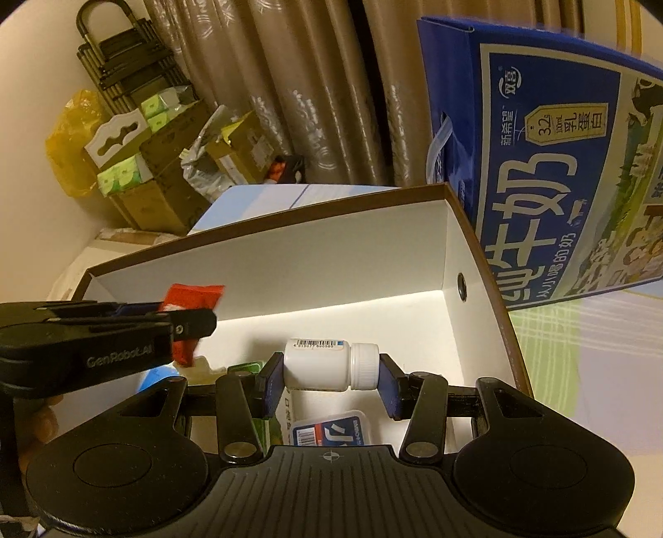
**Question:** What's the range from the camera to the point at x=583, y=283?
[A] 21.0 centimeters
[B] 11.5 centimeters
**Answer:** A

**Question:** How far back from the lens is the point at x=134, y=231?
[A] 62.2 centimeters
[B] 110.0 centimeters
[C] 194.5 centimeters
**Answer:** B

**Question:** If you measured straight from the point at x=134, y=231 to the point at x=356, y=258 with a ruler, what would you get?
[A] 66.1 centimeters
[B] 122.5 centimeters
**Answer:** B

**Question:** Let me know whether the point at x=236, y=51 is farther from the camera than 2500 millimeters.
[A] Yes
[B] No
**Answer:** B

